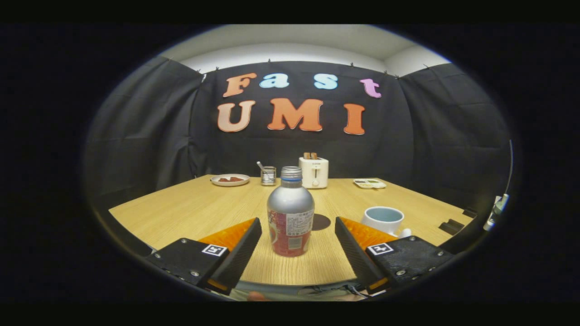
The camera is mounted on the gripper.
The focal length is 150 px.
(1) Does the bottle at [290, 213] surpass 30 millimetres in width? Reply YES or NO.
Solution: YES
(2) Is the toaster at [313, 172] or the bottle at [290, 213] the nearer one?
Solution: The bottle
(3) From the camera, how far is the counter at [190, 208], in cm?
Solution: 35.2 centimetres
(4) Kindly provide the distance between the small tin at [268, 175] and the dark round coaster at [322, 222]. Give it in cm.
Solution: 39.7 centimetres
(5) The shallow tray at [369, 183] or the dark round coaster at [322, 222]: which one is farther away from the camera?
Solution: The shallow tray
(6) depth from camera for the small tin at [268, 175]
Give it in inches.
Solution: 26.4 inches
